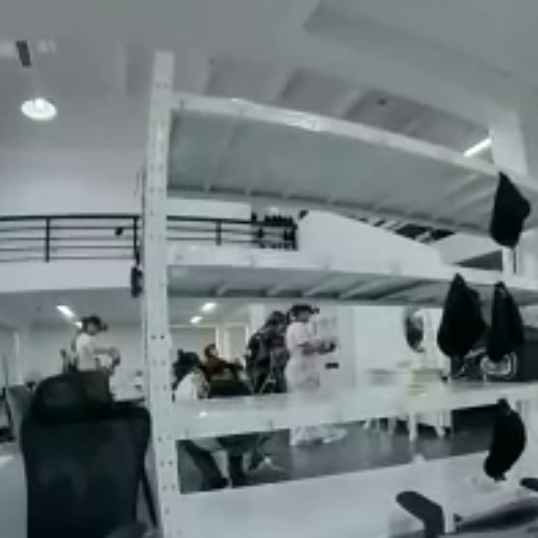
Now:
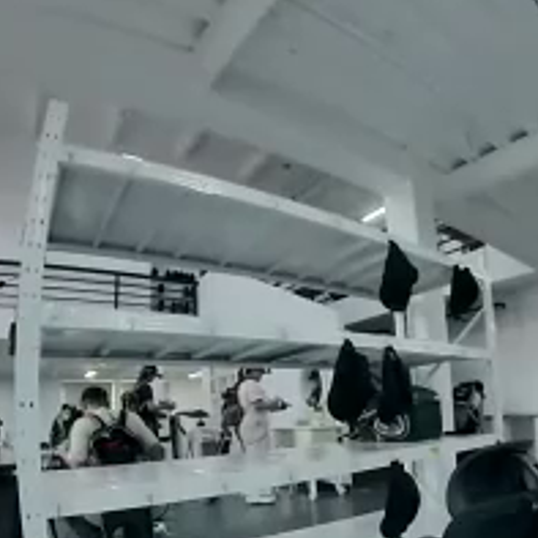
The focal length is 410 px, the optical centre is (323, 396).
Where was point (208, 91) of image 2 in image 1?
[301, 31]
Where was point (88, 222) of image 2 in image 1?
[198, 168]
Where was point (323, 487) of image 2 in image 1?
[423, 429]
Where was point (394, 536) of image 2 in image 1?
[498, 475]
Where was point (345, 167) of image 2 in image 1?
[447, 100]
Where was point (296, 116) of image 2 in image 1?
[394, 49]
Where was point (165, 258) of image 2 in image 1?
[272, 199]
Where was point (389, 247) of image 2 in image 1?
[499, 179]
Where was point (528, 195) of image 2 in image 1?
out of view
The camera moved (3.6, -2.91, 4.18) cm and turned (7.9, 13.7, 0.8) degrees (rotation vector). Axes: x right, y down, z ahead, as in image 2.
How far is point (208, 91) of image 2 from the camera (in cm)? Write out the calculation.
Same point in image 1: (301, 31)
Lens distortion: too large to triangulate
Depth by eye ≈ 155.8 cm
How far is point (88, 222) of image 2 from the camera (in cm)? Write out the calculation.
Same point in image 1: (198, 168)
Lens distortion: too large to triangulate
Depth by eye ≈ 118.0 cm
